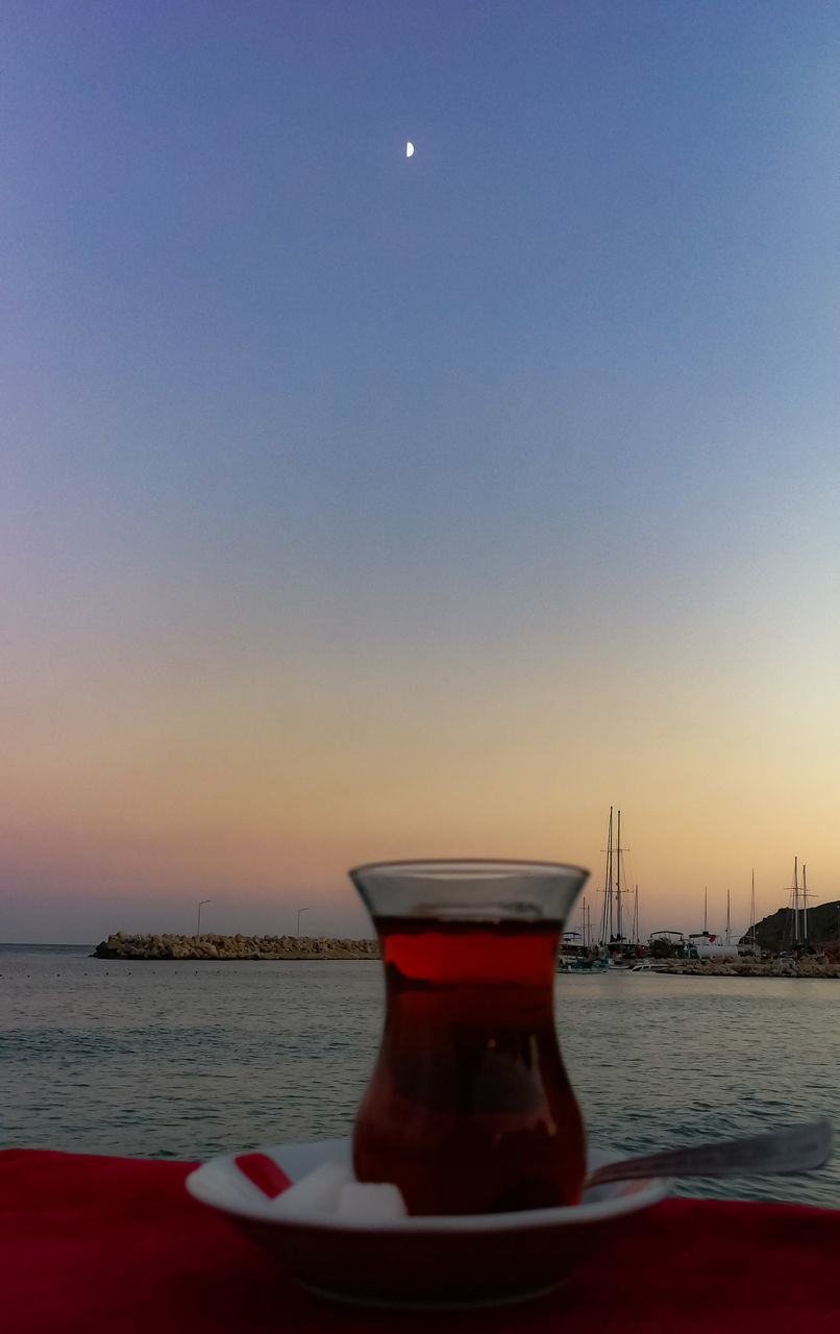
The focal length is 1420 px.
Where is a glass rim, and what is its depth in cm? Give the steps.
Location: (464, 865)
Edges: (347, 872), (585, 867)
Size in the image = sqrt((585 - 347)**2 + (872 - 867)**2) = 238 px
Actual size ~ 6.2 cm
Depth = focal length * actual size / size in the image = 1420 * 6.2 / 238 = 37.0 cm
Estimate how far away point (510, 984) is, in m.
0.38
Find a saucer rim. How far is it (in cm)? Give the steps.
Location: (428, 1223)
Edges: (189, 1190), (664, 1199)
Size in the image = sqrt((664 - 189)**2 + (1199 - 1190)**2) = 475 px
Actual size ~ 10.6 cm
Depth = focal length * actual size / size in the image = 1420 * 10.6 / 475 = 31.7 cm
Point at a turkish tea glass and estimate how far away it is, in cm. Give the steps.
Location: (469, 1039)
Edges: (464, 861), (475, 1213)
Size in the image = sqrt((475 - 464)**2 + (1213 - 861)**2) = 352 px
Actual size ~ 9.2 cm
Depth = focal length * actual size / size in the image = 1420 * 9.2 / 352 = 37.1 cm
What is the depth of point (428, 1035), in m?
0.37
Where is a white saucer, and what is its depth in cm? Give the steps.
Location: (421, 1239)
Edges: (190, 1191), (669, 1191)
Size in the image = 669 - 190 = 479 px
Actual size ~ 10.7 cm
Depth = focal length * actual size / size in the image = 1420 * 10.7 / 479 = 31.7 cm
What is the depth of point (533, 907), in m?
0.38
